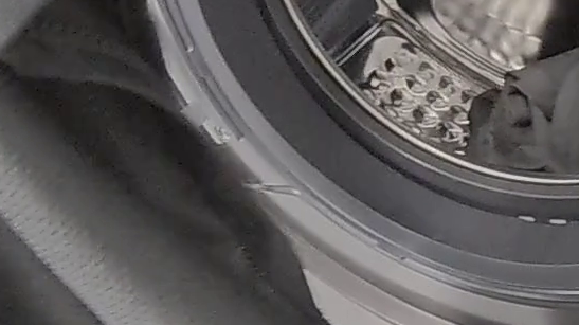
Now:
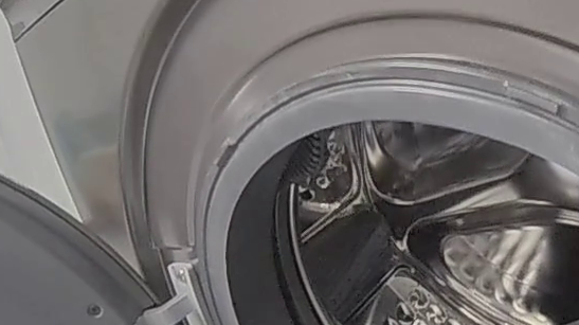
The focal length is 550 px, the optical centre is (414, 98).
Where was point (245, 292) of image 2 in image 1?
out of view
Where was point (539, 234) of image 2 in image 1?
out of view
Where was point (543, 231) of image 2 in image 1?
out of view
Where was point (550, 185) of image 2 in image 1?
out of view
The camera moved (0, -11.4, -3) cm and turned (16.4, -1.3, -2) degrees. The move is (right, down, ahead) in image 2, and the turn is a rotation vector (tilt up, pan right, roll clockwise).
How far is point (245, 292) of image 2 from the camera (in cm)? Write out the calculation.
Same point in image 1: out of view, so can't triangulate
Depth: about 33.0 cm
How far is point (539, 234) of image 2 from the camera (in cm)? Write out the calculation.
Same point in image 1: out of view, so can't triangulate
Depth: about 55.9 cm
